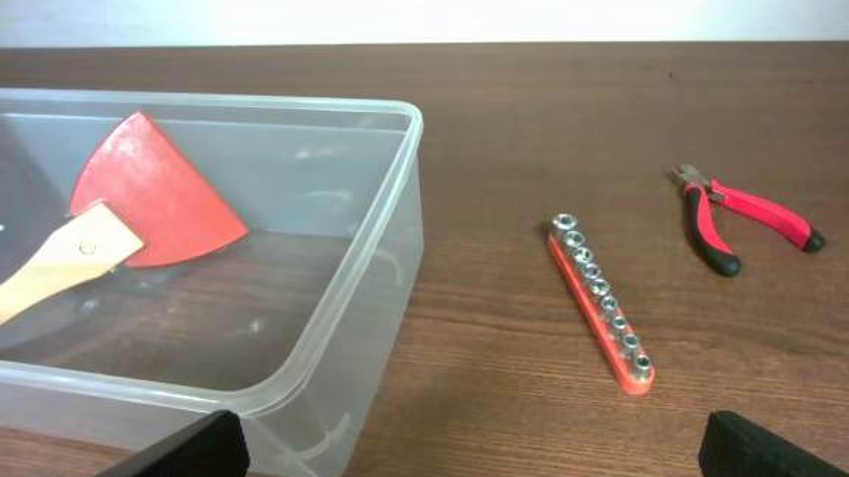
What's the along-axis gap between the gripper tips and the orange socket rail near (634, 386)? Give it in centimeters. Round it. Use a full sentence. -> In the gripper's forward direction, the gap from the tips to the orange socket rail near (634, 386) measures 12 centimeters.
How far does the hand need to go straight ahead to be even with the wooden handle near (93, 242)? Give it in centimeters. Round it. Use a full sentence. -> The approach depth from the fingertips to the wooden handle near (93, 242) is about 19 centimeters.
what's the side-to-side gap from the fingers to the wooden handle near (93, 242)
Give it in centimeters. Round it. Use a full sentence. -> The lateral move that lines the hand up with the wooden handle near (93, 242) is 23 centimeters left.
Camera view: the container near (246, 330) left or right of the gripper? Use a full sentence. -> Relative to the gripper, the container near (246, 330) is on the left.
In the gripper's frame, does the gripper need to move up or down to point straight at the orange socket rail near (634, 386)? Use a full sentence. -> In the end effector's frame, the vertical direction toward the orange socket rail near (634, 386) is down.
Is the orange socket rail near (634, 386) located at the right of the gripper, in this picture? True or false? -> True.
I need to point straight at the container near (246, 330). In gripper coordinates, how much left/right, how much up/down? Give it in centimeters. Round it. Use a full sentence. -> To line the gripper up with the container near (246, 330) in its own frame, it should move 13 centimeters left and 9 centimeters down.
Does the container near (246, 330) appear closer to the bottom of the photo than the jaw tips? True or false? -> False.
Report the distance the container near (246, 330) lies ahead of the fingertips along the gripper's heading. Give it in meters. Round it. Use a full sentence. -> Measured along the approach axis, the fingertips are short of the container near (246, 330) by 0.17 meters.
